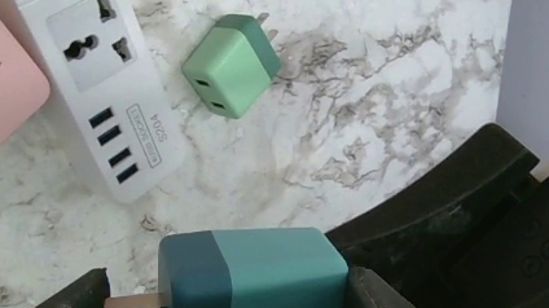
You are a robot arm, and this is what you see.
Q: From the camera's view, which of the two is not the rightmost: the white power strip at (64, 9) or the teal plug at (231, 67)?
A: the white power strip
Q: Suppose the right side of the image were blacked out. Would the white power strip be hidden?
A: no
